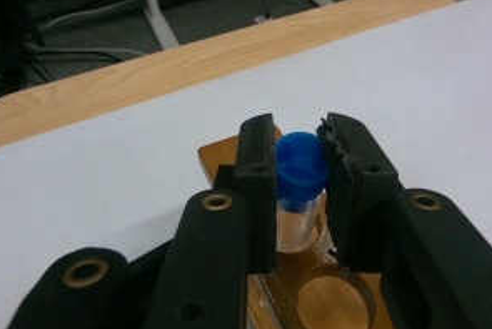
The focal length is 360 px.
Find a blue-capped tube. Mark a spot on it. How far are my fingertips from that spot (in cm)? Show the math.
Where the fingertips would meet: at (296, 158), depth ≈ 11.4 cm
Blue-capped tube: at (302, 171), depth ≈ 9.1 cm
Ahead = object depth − fingertip depth = 9.1 − 11.4 = -2.3 cm
Right of the fingertips ≈ 0.0 cm
Down from the fingertips ≈ 0.2 cm
Total distance = √(ahead² + right² + down²) = √((-2.3)² + 0.0² + 0.2²) = 2.3 cm
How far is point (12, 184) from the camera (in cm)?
24.3
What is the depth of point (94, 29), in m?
1.603
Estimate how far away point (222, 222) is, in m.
0.062
